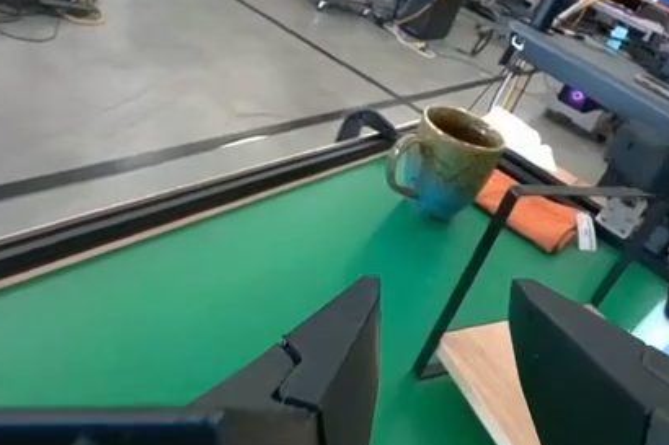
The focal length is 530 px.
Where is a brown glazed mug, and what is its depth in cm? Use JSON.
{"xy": [451, 152], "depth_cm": 56.7}
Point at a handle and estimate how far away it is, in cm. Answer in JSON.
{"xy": [412, 142], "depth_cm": 58.5}
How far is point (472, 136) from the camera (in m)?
0.637
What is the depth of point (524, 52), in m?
1.199
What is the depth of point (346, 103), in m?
3.056
